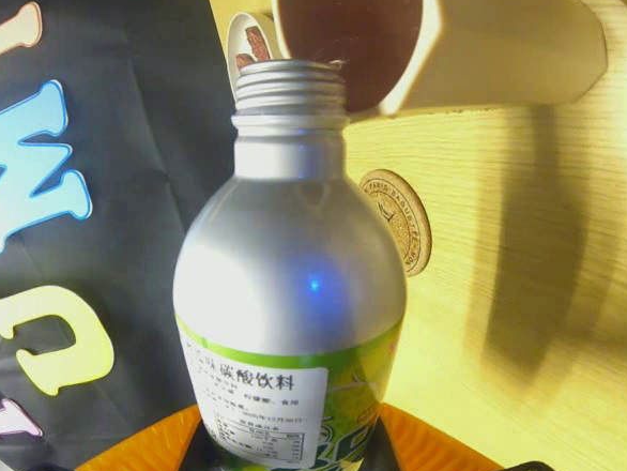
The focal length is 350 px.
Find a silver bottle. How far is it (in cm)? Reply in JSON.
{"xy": [291, 275], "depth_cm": 7.3}
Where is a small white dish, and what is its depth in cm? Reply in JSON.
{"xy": [248, 40], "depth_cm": 36.1}
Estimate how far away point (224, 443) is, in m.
0.10
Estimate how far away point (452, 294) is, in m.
0.26
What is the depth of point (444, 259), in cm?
25.0
